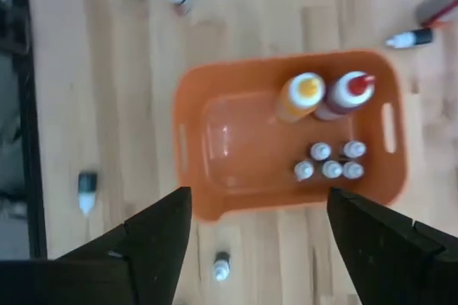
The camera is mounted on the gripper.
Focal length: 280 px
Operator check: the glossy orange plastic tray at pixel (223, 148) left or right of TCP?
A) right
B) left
B
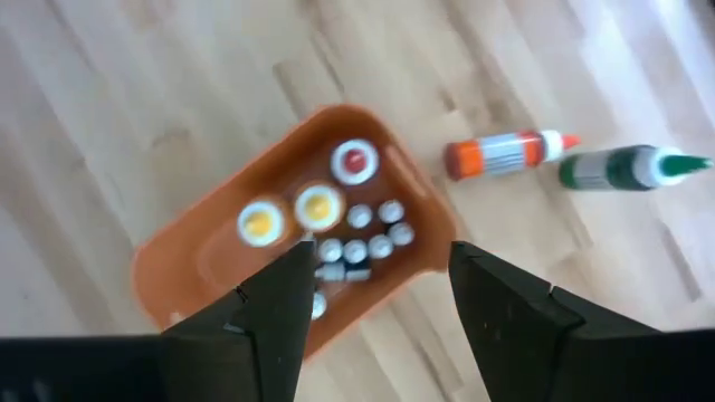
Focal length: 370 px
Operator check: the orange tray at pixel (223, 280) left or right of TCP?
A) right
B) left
B
